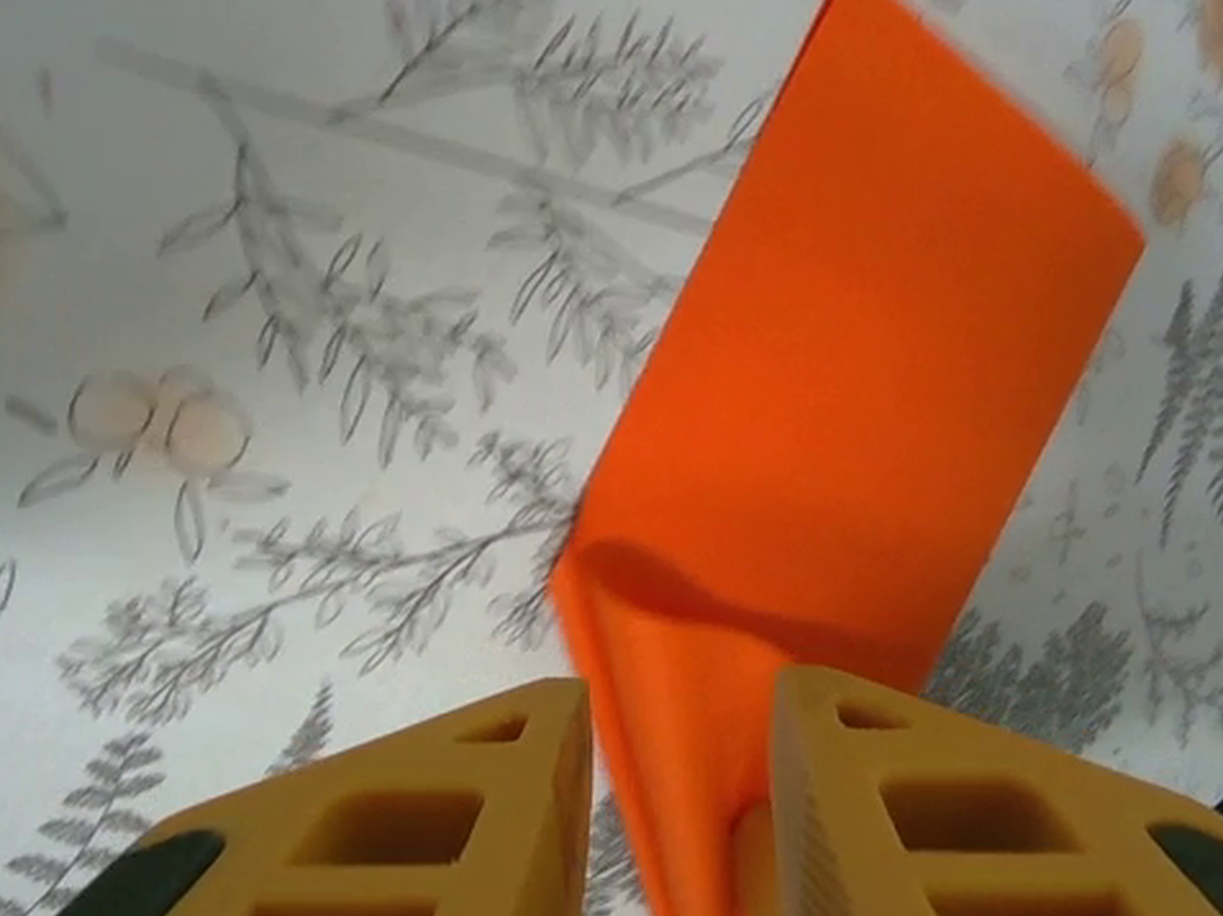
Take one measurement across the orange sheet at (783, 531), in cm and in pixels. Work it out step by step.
True span ~ 14.4 cm
Edge pixels: (631, 839), (1000, 94)
Span in the image = sqrt((1000 - 631)**2 + (839 - 94)**2) = 831 px
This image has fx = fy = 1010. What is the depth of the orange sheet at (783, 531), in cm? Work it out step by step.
Depth = focal length * true span / span in the image = 1010 * 14.4 / 831 = 17.5 cm
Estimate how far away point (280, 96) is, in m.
0.112
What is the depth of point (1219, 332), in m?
0.246
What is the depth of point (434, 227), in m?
0.126
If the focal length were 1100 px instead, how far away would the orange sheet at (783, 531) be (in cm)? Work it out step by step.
Depth = focal length * true span / span in the image = 1100 * 14.4 / 831 = 19.1 cm
